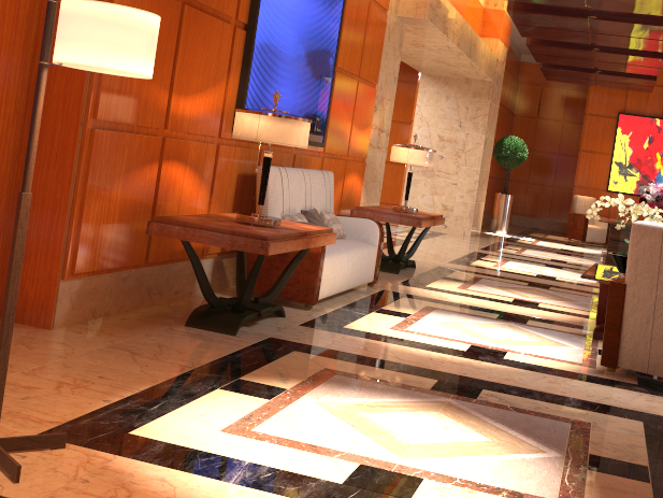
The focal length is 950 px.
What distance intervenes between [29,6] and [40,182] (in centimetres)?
89

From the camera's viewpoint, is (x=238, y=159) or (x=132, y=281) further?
(x=238, y=159)

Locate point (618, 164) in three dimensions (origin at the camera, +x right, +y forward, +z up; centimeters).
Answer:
(620, 2028, 183)

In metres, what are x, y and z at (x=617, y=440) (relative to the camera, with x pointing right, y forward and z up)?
(1.29, 4.33, -0.86)

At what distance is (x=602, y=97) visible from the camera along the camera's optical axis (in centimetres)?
2035

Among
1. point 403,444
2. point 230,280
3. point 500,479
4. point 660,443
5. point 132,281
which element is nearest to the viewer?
point 500,479

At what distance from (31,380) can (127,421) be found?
1.96 feet

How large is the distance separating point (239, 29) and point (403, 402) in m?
3.07

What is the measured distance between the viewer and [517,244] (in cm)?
1630

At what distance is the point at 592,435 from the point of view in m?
4.36

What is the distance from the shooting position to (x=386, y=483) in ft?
11.0

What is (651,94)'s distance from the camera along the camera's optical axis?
65.8 ft

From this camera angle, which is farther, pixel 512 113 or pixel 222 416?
pixel 512 113

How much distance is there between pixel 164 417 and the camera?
3.73 m

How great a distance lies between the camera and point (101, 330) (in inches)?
200

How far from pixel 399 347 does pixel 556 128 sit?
713 inches

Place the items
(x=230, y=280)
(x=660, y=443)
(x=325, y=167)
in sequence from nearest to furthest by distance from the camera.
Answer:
(x=660, y=443)
(x=230, y=280)
(x=325, y=167)

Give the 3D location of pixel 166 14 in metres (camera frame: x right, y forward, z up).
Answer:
(-0.94, 5.37, 1.33)

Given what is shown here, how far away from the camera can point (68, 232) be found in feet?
16.1

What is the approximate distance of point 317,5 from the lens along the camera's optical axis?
766 centimetres

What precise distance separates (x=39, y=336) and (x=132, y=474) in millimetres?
1877

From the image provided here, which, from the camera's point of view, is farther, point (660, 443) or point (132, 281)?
point (132, 281)

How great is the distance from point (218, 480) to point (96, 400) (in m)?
0.89
